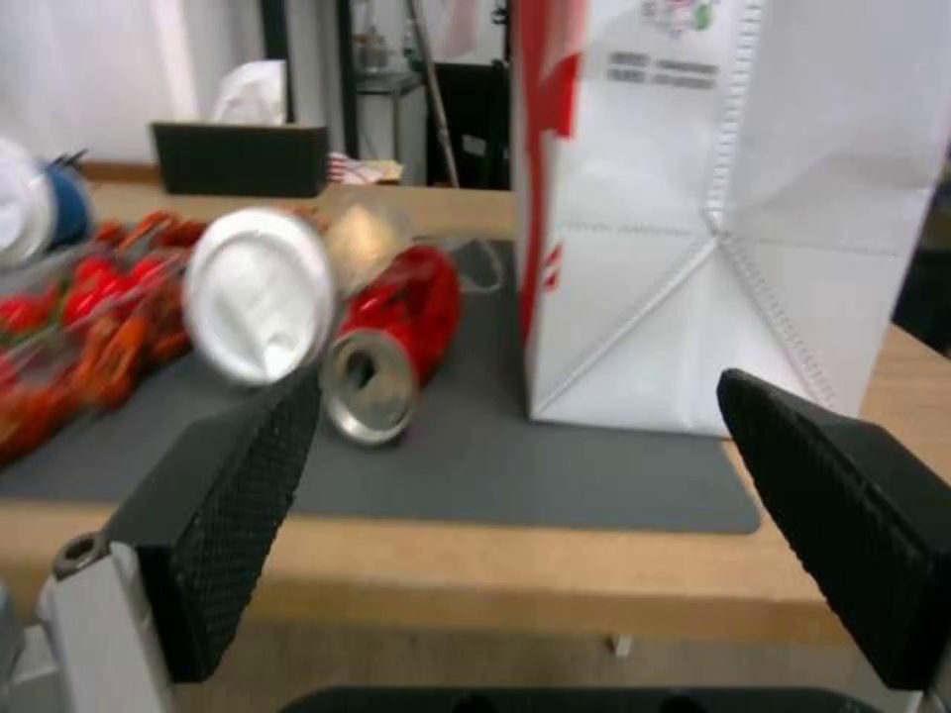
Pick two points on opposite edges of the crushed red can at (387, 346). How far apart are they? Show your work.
True size ~ 13.4 cm
Endpoints: (344, 434), (437, 249)
Apparent size = sqrt((437 - 344)**2 + (434 - 249)**2) = 207 px
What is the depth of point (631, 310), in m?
0.279
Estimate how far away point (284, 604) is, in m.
0.222
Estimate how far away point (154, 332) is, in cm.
33.7
